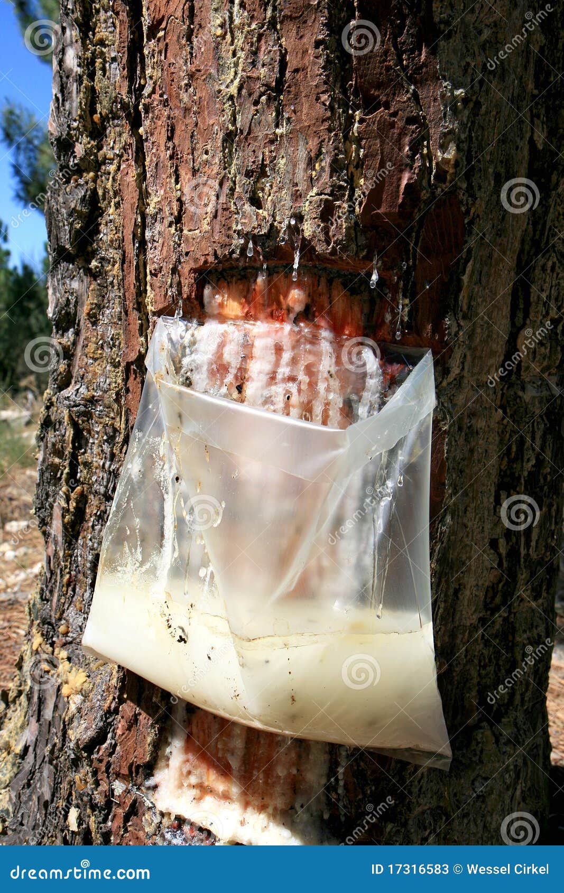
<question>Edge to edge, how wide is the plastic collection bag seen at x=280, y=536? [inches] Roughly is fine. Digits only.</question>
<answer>7</answer>
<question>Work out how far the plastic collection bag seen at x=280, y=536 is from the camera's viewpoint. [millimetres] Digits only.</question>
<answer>507</answer>
